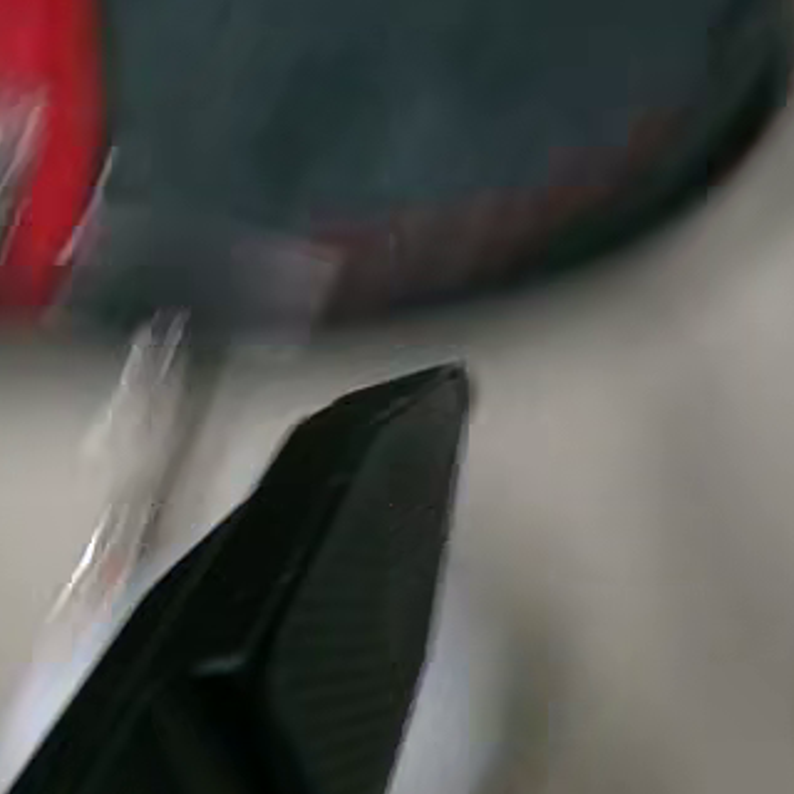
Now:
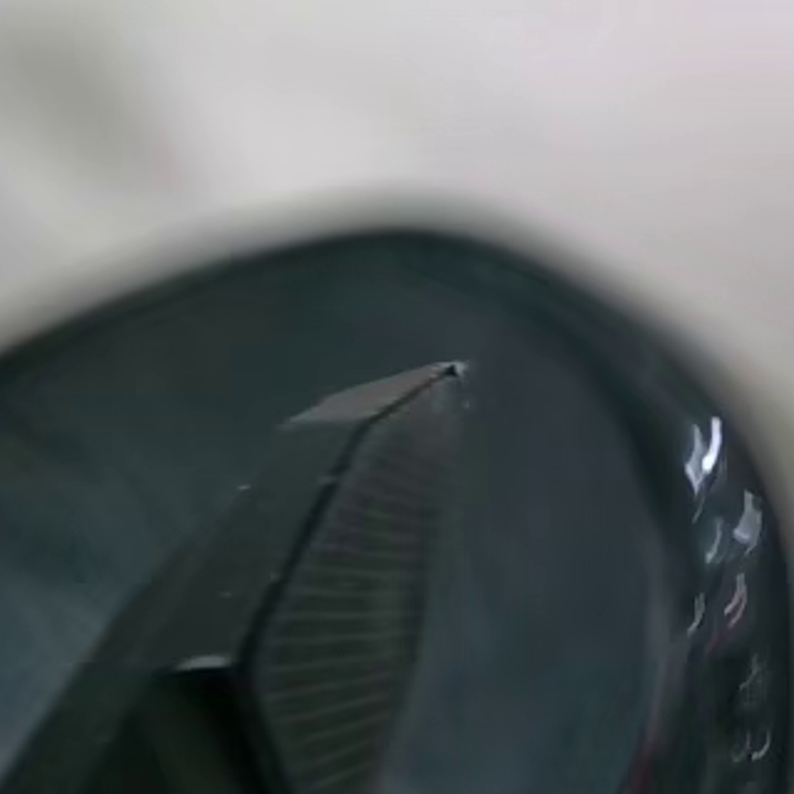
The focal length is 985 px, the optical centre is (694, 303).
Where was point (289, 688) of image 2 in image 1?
on the gripper
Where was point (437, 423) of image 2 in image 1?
on the gripper
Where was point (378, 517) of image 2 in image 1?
on the gripper
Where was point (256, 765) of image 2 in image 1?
on the gripper
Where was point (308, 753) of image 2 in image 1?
on the gripper
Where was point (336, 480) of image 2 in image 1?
on the gripper
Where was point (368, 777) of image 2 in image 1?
on the gripper
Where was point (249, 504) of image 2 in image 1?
on the gripper
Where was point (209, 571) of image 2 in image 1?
on the gripper
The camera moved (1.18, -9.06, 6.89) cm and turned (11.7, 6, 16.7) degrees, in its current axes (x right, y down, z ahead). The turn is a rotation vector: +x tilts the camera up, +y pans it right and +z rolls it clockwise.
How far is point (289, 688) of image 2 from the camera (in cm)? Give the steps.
Same point in image 1: it moves with the camera, so can't triangulate
Depth: about 6.4 cm
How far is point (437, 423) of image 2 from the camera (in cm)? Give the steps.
Same point in image 1: it moves with the camera, so can't triangulate
Depth: about 9.5 cm
